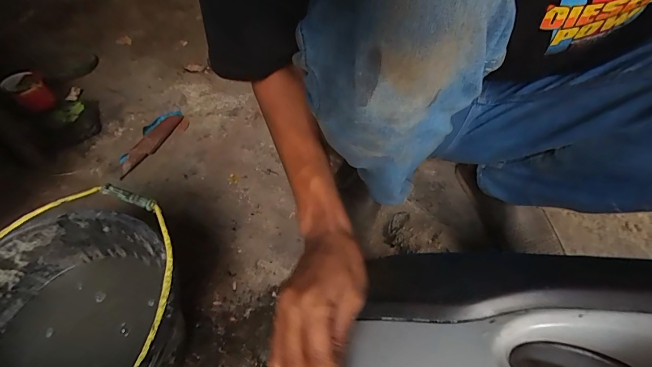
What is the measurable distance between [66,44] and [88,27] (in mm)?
112

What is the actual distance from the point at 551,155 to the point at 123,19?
1179 millimetres

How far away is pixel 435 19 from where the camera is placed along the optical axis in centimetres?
16.6

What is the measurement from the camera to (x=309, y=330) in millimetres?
271

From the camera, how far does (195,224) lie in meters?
0.647

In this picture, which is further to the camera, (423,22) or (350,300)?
(350,300)

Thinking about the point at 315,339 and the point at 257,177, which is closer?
the point at 315,339

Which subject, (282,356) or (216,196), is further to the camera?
(216,196)

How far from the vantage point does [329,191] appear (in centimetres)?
36.5

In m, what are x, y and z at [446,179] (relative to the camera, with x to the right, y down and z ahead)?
(0.233, -0.007, 0.656)

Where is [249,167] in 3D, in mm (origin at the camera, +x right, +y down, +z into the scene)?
(-163, -34, 720)

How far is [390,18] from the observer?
167 millimetres

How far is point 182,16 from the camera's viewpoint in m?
1.042

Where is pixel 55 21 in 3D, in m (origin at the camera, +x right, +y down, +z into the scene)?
(-0.787, -0.473, 0.988)

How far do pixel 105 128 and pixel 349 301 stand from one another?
731 millimetres

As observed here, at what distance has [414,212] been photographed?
632mm

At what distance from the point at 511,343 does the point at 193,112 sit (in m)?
0.766

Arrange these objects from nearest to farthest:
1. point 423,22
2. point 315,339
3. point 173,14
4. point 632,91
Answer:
point 423,22 → point 315,339 → point 632,91 → point 173,14

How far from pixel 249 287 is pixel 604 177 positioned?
51.7 centimetres

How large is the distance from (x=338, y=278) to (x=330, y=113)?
0.149m

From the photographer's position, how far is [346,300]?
29.7 cm

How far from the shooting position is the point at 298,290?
0.944ft

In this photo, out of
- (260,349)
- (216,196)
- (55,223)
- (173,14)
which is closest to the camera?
(55,223)
